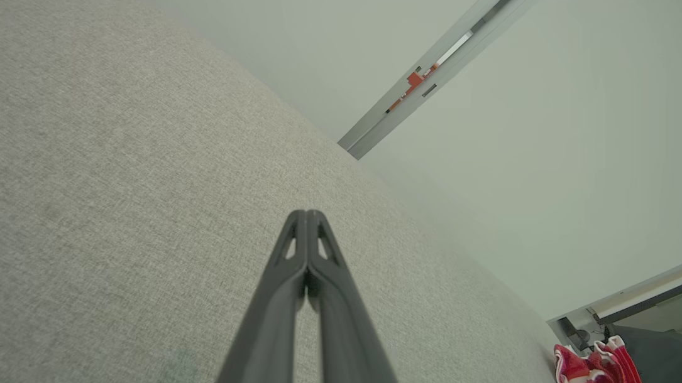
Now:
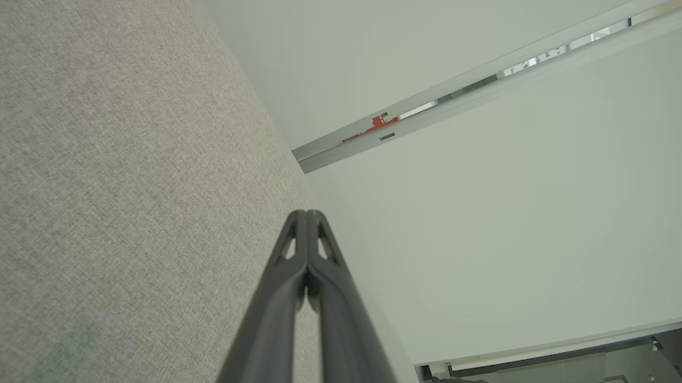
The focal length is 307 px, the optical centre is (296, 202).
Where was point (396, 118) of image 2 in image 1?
[433, 66]
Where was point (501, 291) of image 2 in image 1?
[627, 212]
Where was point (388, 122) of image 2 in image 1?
[426, 75]
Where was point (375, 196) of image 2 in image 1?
[440, 156]
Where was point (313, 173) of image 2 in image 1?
[367, 156]
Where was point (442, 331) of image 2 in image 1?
[570, 277]
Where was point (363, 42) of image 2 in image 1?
[369, 8]
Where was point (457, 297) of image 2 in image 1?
[576, 234]
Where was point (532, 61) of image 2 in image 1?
out of view
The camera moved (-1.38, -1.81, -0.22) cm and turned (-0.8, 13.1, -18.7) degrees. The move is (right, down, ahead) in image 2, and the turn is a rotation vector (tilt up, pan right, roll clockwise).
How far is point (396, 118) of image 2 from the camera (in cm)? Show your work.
In image 1: (433, 66)
Lens distortion: small
Without the rotation = (433, 66) rotated by (0.8, -13.1, 18.7) degrees = (390, 109)
Shift in y = 109 − 118 = -9 px, too small to triangulate
Depth by eye ≈ 70.3 cm
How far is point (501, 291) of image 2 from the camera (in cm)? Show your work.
In image 1: (627, 212)
Lens distortion: too large to triangulate
Depth by eye ≈ 93.8 cm
